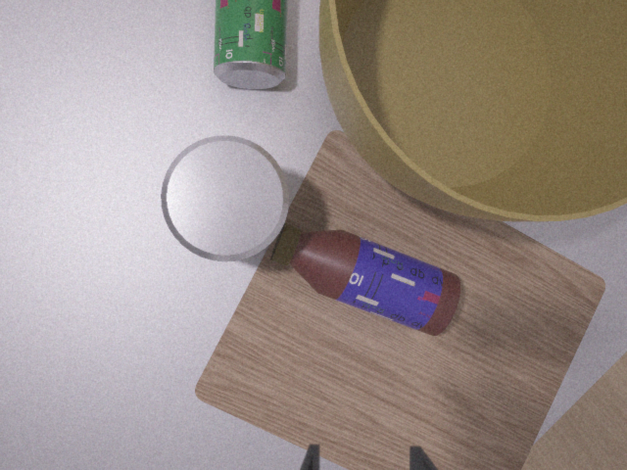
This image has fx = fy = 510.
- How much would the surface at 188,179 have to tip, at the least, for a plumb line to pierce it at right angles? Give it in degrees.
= 0
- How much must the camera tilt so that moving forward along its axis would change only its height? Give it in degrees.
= 8
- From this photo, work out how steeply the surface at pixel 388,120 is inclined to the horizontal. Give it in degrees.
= 0
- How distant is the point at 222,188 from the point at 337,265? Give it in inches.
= 4.3
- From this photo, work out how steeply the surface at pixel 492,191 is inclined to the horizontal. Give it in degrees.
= 67
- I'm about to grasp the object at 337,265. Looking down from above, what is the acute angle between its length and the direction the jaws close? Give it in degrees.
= 20
